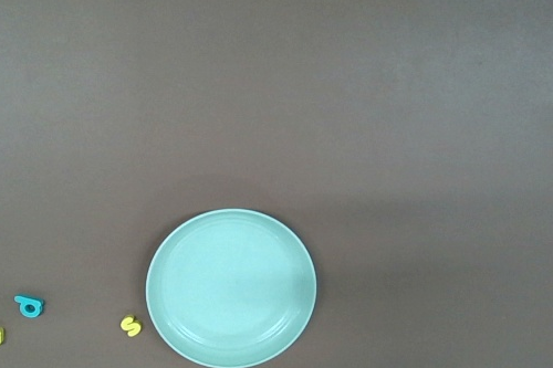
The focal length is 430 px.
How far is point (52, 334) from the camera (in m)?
0.523
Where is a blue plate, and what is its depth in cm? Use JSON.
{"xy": [230, 284], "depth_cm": 51.0}
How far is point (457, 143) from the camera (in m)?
0.486
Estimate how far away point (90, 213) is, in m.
0.490
